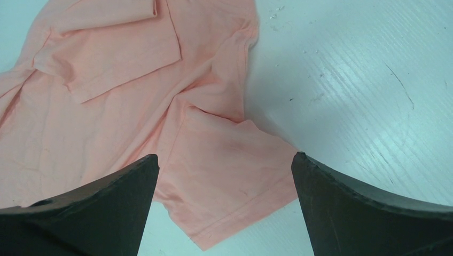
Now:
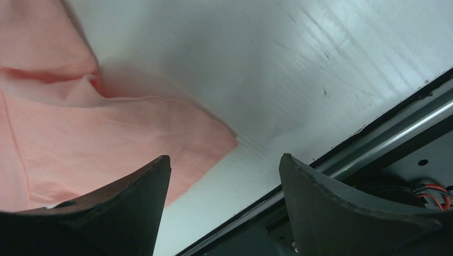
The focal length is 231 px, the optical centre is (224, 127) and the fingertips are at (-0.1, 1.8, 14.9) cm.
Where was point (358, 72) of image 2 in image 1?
[411, 195]
